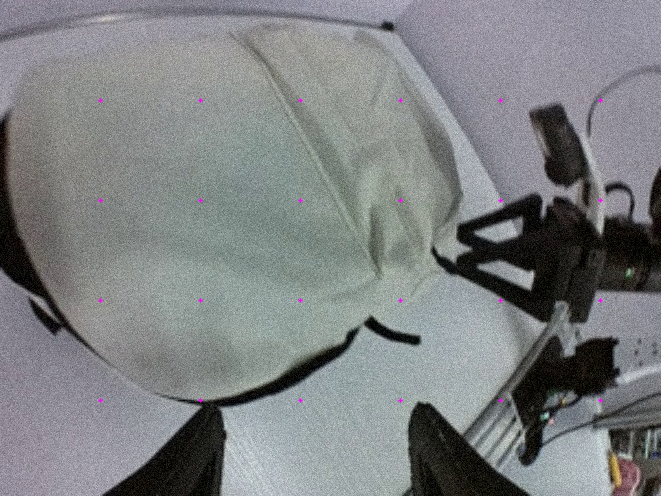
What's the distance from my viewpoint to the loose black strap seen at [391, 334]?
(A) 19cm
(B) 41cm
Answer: (B)
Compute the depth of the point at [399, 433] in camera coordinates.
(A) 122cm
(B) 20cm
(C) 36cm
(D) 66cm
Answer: (C)
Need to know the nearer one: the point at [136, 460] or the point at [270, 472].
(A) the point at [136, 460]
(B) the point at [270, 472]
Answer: (A)
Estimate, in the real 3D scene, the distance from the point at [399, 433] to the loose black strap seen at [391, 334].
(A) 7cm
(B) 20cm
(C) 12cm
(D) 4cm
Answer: (C)
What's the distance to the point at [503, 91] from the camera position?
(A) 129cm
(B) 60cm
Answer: (B)
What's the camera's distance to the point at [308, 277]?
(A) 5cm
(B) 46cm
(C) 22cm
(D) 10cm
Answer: (C)
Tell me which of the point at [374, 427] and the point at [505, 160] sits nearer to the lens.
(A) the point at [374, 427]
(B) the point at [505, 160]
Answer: (A)
